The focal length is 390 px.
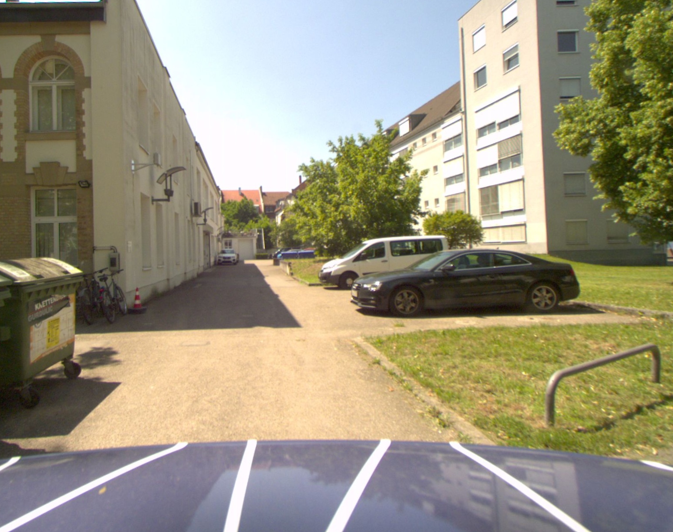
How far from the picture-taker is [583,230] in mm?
29100

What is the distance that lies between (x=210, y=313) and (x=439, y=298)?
5.46 metres

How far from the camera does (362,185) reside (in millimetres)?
21877

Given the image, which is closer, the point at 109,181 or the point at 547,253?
the point at 109,181

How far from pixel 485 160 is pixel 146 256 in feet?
93.4

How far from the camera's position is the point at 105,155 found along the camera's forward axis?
8.66m

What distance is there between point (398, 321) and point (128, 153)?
7805 mm

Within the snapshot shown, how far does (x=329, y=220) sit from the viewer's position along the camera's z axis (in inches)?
860

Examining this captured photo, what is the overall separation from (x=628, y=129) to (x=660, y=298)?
19.2 ft

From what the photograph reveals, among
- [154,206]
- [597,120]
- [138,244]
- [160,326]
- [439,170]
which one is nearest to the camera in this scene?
[160,326]

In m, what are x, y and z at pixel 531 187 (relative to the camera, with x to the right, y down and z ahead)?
(12.31, -5.29, 29.30)

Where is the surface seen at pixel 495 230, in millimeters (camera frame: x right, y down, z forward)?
(11220, -2747, 32542)

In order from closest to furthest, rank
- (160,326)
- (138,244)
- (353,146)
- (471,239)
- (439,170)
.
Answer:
(160,326) → (138,244) → (353,146) → (471,239) → (439,170)

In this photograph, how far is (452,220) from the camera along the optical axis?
29.5 m

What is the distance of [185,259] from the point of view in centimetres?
1853

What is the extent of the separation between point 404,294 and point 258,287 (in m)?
9.98

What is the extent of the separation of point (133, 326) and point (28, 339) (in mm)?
4921

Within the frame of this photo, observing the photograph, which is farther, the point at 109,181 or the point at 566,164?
the point at 566,164

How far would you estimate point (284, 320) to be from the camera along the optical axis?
8.94m

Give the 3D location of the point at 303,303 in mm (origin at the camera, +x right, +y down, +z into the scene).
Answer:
(-1115, 1101, 11944)

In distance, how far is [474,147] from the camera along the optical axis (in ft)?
112

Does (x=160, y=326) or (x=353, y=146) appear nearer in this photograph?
(x=160, y=326)

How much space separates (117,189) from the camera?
881cm
